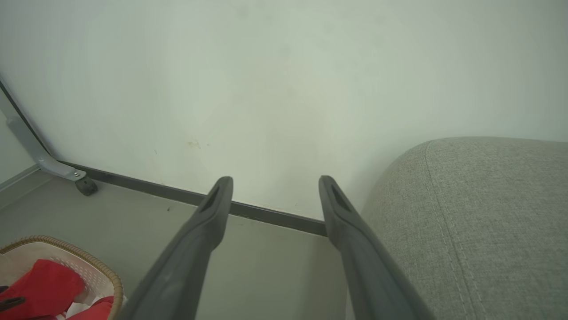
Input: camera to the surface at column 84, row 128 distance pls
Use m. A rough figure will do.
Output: 0.59 m
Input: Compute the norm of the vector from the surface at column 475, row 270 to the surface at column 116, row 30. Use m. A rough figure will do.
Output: 0.59 m
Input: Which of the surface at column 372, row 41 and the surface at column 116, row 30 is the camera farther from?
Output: The surface at column 116, row 30
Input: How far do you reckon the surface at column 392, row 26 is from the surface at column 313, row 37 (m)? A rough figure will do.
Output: 0.10 m
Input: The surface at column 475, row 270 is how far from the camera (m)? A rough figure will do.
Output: 0.13 m
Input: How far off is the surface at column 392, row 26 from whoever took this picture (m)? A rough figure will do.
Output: 0.26 m
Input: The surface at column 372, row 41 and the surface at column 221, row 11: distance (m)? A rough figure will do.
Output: 0.22 m
